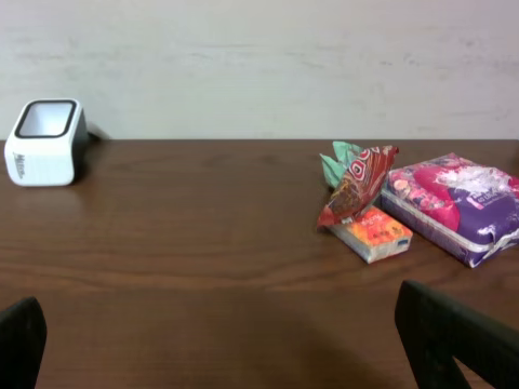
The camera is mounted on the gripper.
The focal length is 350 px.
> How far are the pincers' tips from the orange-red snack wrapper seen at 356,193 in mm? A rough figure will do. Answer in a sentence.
The gap from the gripper tips to the orange-red snack wrapper seen at 356,193 is around 318 millimetres.
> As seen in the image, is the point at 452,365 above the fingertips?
No.
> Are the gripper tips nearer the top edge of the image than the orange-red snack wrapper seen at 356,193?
No.
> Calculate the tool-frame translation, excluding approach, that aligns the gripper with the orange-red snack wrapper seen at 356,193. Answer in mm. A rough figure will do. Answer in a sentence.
It's 153 millimetres right and 83 millimetres down in the gripper's frame.
